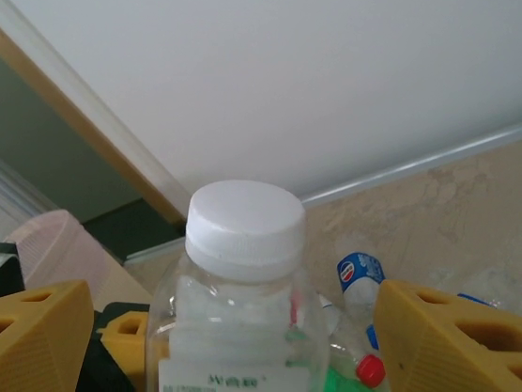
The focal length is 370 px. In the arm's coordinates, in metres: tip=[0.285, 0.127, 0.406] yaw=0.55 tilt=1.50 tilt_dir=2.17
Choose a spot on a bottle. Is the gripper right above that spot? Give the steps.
Bottle: pixel (237, 317)
Going straight down, the gripper lands at: (299, 360)
Gap right in the image ≈ -0.011 m
Gap up in the image ≈ 0.010 m
Image right, in the arm's axes = (cos(yaw), sin(yaw)) = (cos(0.55), sin(0.55)) = (0.853, 0.523)
Image up, in the arm's axes = (-sin(yaw), cos(yaw)) = (-0.523, 0.853)
Move = gap right · image right + gap up · image up = -0.011 · (0.853, 0.523) + 0.010 · (-0.523, 0.853) = (-0.015, 0.003) m
Goal = tip + move = (0.285, 0.127) + (-0.015, 0.003) = (0.270, 0.130) m
Length of the move = √((-0.015)² + 0.003²) = 0.015 m
Lined up (within 0.02 m)? 0.015 < 0.02, so yes
